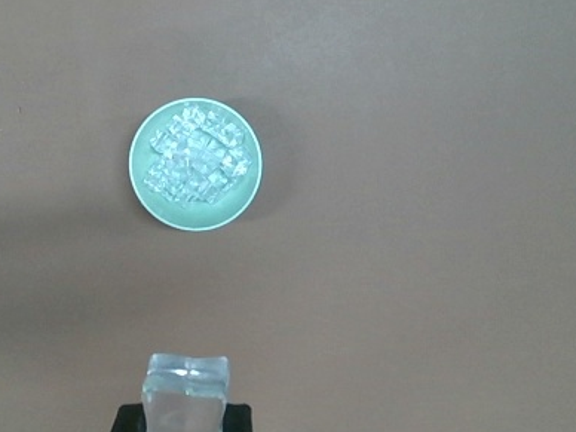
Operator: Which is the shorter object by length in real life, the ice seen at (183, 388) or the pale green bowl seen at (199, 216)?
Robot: ice
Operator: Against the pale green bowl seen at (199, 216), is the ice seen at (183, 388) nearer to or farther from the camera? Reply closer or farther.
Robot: closer
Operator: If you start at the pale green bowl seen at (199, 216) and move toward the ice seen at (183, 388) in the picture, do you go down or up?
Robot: down
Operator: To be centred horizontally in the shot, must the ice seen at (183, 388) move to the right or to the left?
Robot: right
